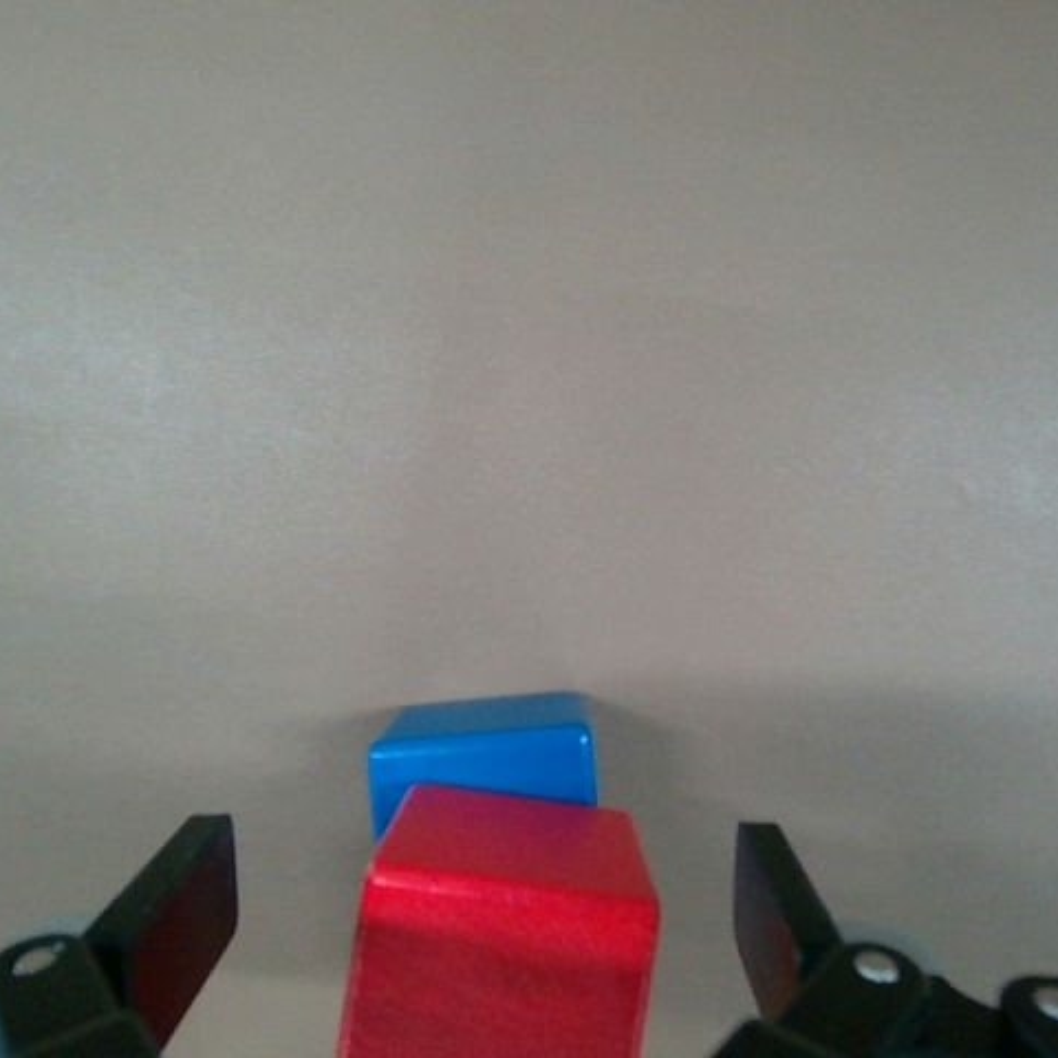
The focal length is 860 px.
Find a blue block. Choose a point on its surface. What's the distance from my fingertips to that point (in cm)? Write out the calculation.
Where the fingertips would meet: pixel (493, 843), depth ~ 16.4 cm
Blue block: pixel (486, 759), depth ~ 18.6 cm
Forward = object depth - fingertip depth = 18.6 - 16.4 = 2.2 cm
Right of the fingertips ~ -0.3 cm
Down from the fingertips ~ -1.0 cm
Total distance = sqrt(forward**2 + right**2 + down**2) = sqrt(2.2**2 + (-0.3)**2 + (-1.0)**2) = 2.4 cm
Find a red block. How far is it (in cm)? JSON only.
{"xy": [499, 937], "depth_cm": 13.1}
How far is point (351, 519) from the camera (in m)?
0.232
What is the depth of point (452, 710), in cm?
21.8
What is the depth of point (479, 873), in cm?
13.6
